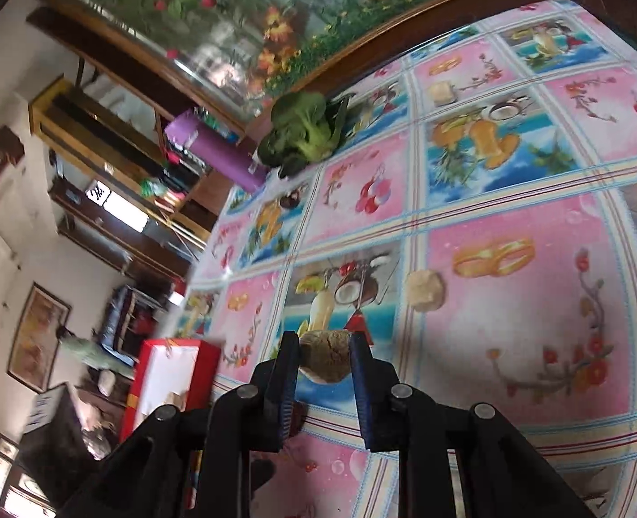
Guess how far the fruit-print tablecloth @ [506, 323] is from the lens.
11.8 cm, roughly.
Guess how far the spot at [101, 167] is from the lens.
163.6 cm, roughly.
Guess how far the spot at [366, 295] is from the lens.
19.9 cm, roughly.
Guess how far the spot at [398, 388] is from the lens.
7.7 cm, roughly.
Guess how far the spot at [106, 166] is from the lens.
161.8 cm, roughly.
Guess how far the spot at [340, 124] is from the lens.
36.0 cm, roughly.
